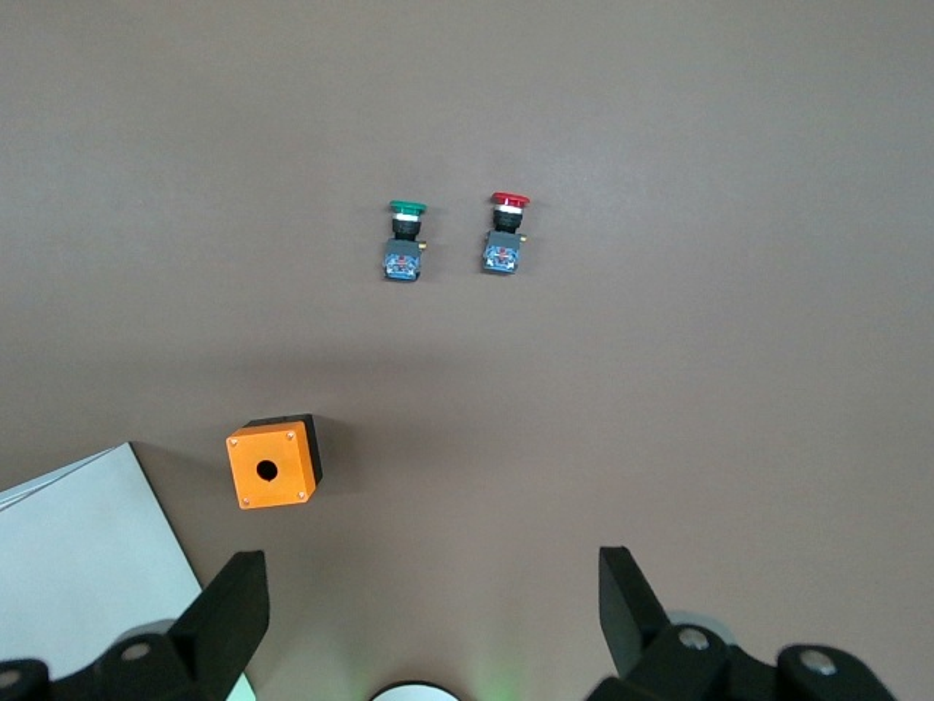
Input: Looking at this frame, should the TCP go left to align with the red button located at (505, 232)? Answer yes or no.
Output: No
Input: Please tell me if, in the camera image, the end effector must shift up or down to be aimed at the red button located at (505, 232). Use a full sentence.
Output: Aiming the end effector at the red button located at (505, 232) requires, in the camera image, a move up.
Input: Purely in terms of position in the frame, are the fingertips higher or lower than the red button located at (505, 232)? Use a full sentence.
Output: The fingertips are lower in the frame.
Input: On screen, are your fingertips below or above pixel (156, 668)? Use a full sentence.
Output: In the image, the fingertips are above pixel (156, 668).
